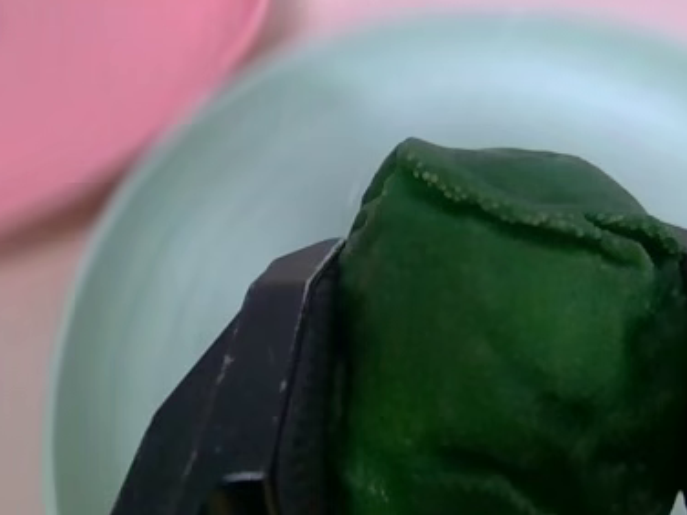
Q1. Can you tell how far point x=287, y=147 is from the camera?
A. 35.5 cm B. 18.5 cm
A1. B.

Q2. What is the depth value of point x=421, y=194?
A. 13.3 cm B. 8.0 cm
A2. B.

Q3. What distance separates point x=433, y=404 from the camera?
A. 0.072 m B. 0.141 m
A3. A.

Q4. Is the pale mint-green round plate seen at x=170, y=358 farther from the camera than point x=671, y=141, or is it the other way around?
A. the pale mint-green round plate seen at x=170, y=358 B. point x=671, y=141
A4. B.

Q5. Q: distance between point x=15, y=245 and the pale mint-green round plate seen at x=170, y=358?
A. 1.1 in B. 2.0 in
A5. B.

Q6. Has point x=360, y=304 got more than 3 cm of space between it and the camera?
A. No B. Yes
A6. B.

